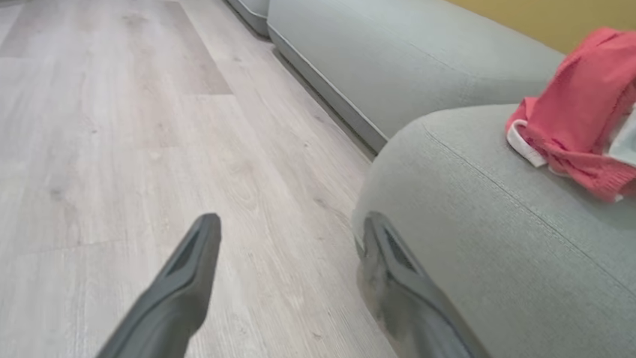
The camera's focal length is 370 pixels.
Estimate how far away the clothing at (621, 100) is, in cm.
38.9
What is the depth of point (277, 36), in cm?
157.7
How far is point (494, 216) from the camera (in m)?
0.417
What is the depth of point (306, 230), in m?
0.807
